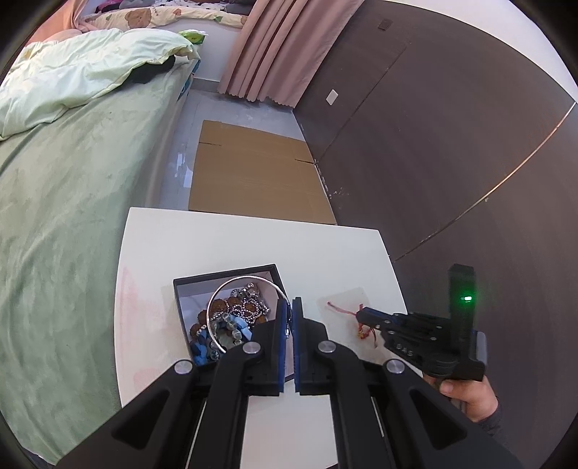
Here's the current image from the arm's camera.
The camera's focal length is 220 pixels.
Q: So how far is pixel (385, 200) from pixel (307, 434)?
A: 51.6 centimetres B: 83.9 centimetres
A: B
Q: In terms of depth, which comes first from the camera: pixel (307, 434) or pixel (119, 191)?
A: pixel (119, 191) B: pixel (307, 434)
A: B
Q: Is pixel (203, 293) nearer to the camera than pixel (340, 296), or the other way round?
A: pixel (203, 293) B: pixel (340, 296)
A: A
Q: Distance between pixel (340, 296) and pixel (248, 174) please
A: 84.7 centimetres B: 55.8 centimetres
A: A
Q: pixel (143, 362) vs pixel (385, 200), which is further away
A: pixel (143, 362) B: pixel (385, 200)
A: B
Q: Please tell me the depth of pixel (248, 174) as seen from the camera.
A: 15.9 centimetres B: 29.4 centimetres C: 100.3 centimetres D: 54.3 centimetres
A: C
